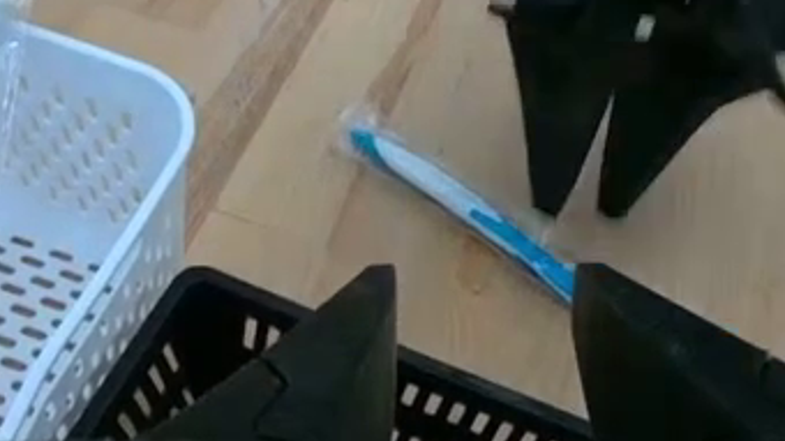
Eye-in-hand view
Relative to the white perforated basket at x=107, y=208, is the camera's pointing error a leftward one?
a) no
b) yes
-> a
Suppose the white perforated basket at x=107, y=208 gets flicked horizontally so it leaves the picture as soon as possible. Does it go left or right?
a) right
b) left
-> b
